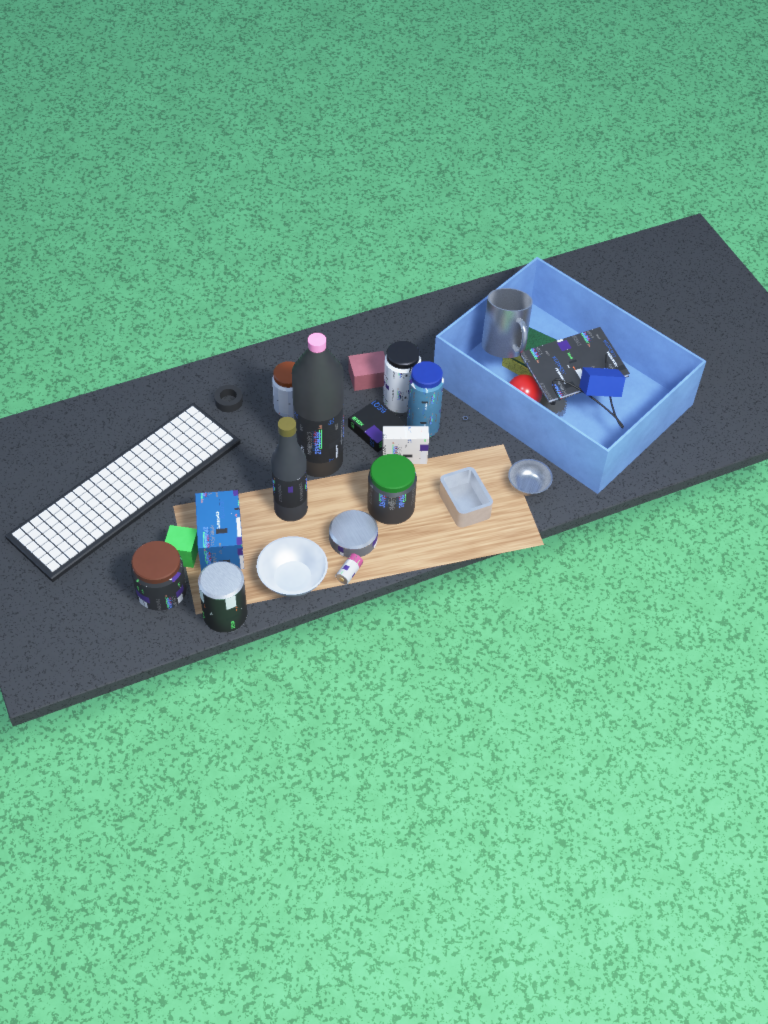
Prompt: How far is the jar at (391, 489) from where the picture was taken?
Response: 2.32 metres

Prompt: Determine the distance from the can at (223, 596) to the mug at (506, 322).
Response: 0.75 metres

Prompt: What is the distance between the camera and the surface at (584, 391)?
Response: 2.46 metres

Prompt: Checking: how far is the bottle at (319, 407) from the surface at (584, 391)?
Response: 0.50 metres

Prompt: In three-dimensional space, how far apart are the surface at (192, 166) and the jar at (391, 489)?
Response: 2.20 metres

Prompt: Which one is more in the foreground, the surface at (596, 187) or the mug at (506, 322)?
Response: the mug at (506, 322)

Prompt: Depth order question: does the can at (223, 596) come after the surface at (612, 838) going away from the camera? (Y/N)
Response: N

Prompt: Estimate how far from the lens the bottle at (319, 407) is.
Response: 2.31 metres

